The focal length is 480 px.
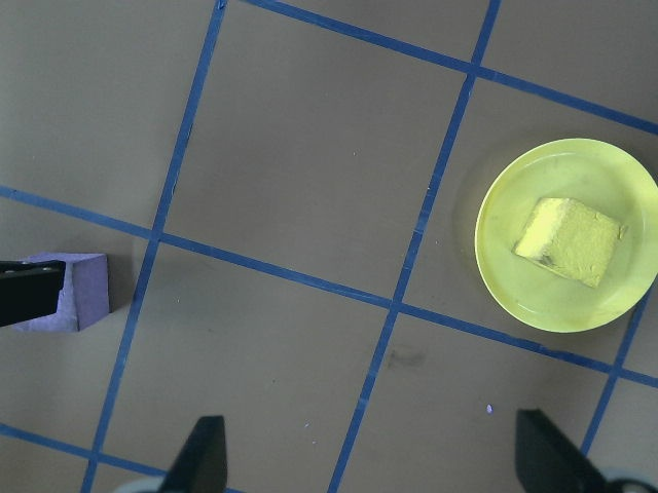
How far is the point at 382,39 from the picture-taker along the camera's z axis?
0.445 metres

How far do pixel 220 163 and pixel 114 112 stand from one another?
4.31 inches

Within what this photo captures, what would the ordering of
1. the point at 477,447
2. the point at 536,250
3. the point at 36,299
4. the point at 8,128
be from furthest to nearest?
the point at 477,447 → the point at 8,128 → the point at 536,250 → the point at 36,299

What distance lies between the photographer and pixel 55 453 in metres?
0.486

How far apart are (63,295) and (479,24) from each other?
0.445m

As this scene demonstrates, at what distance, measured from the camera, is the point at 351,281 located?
1.545 feet

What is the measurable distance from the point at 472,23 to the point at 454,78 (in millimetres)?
53

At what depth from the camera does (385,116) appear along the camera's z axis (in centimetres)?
45.3

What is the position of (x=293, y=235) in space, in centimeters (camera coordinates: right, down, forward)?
(-3.9, -1.0, 46.4)

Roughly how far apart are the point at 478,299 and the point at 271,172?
0.240 meters

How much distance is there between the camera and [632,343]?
0.484 m

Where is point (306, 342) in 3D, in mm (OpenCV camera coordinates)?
(-26, 97, 477)

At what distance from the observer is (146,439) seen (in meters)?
0.486

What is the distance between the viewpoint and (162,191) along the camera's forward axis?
1.500 feet

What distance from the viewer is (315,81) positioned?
1.471 ft

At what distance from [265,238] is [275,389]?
6.07 inches

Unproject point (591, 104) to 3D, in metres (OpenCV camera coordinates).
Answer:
(0.248, -0.136, 0.456)

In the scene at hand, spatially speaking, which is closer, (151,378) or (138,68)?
(138,68)

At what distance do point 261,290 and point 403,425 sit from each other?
7.97 inches

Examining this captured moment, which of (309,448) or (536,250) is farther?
(309,448)

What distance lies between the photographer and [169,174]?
1.494 ft

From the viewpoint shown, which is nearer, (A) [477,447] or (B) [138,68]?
(B) [138,68]

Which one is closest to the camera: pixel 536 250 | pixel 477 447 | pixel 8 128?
pixel 536 250
